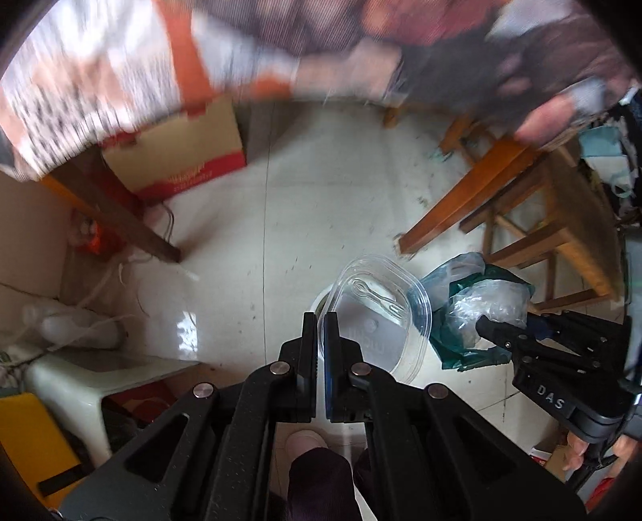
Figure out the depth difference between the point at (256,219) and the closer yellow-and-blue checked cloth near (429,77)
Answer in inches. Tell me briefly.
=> I don't see a yellow-and-blue checked cloth.
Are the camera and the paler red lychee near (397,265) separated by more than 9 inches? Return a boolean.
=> I don't see the paler red lychee anywhere in the frame.
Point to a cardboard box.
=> (177,148)
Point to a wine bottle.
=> This photo doesn't show any wine bottle.
